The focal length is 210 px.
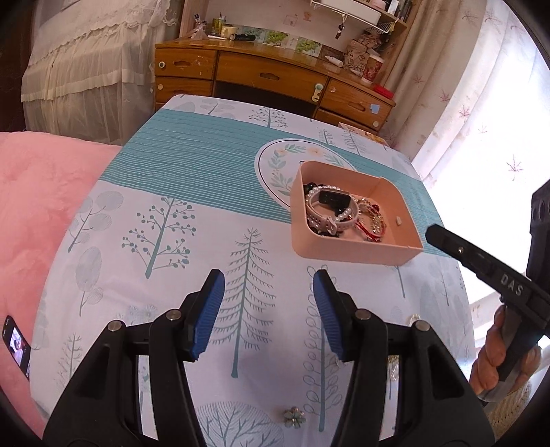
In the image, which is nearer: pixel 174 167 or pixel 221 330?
pixel 221 330

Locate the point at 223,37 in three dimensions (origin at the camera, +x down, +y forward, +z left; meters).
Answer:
(-1.051, 0.896, 0.274)

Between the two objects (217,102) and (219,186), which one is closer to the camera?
(219,186)

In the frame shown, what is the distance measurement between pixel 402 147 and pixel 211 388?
3.425 feet

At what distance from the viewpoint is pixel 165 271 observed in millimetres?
191

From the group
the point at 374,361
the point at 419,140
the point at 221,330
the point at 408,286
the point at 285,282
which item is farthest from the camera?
the point at 419,140

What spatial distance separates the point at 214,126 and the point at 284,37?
120.2 cm

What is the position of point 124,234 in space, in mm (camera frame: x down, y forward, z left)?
(21, 200, 166)

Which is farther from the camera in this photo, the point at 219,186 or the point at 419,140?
the point at 419,140

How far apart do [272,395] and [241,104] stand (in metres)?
0.537

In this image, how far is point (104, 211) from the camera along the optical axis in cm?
20.9

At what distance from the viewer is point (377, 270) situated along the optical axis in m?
0.250

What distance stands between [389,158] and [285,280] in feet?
1.470

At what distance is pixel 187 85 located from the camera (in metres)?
0.833

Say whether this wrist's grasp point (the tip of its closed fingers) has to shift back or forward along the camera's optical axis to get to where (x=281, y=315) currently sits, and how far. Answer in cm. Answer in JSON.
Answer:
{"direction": "forward", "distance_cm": 6.2}

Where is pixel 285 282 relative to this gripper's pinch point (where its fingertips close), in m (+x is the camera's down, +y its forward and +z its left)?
(0.035, 0.085, -0.017)

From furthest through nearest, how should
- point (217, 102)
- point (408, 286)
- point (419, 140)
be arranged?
point (419, 140)
point (217, 102)
point (408, 286)

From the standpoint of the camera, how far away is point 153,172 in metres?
0.266

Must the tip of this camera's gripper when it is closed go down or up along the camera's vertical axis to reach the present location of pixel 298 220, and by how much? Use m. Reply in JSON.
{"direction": "up", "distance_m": 0.030}

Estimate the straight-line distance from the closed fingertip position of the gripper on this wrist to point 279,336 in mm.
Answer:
94

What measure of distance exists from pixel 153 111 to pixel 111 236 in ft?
3.770

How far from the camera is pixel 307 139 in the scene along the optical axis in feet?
1.347

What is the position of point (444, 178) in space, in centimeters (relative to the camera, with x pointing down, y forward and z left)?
(-12.1, 49.9, -56.4)

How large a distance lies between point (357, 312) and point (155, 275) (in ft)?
0.617

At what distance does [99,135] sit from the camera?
3.102 ft

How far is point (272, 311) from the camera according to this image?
193 millimetres

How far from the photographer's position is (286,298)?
0.670 ft
